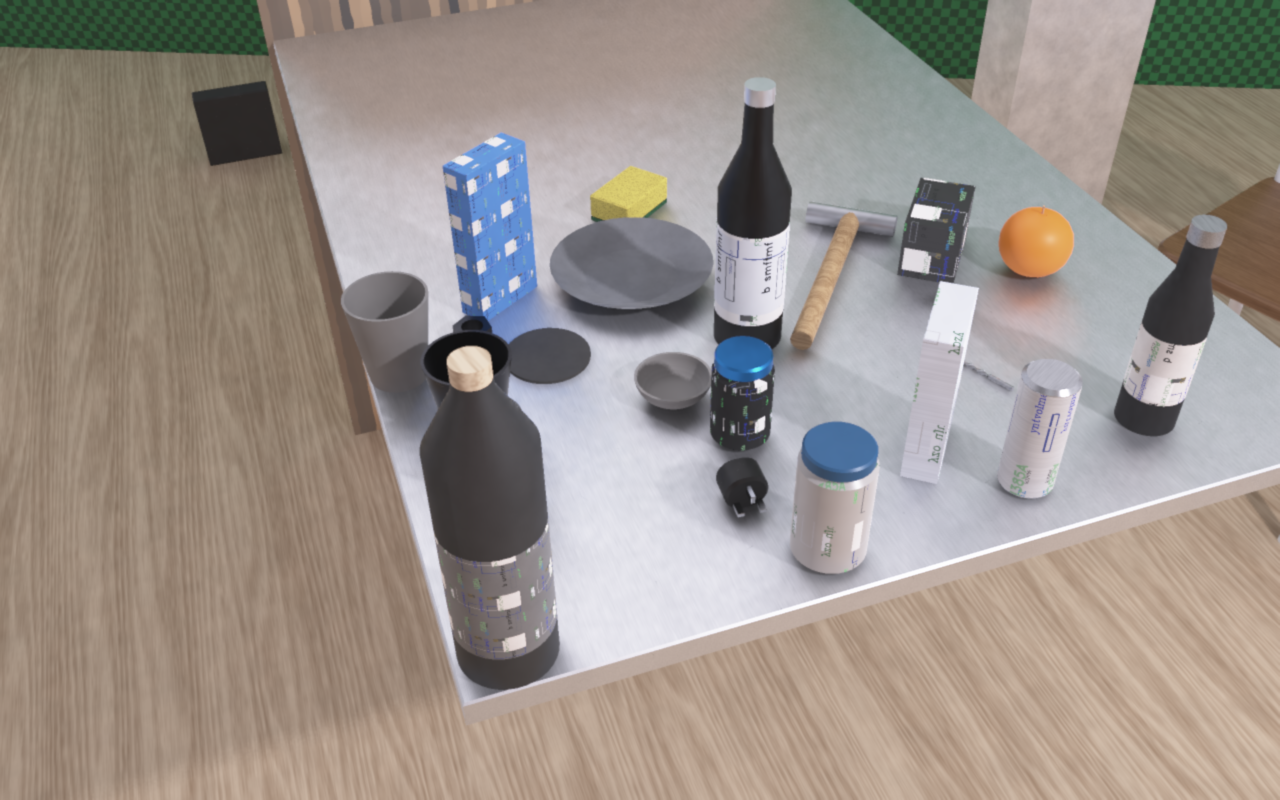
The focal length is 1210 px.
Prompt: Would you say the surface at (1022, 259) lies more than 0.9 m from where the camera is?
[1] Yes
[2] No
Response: [1]

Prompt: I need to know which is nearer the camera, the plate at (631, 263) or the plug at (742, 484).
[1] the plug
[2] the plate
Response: [1]

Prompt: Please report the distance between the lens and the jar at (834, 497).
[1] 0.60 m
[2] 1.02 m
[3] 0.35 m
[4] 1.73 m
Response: [2]

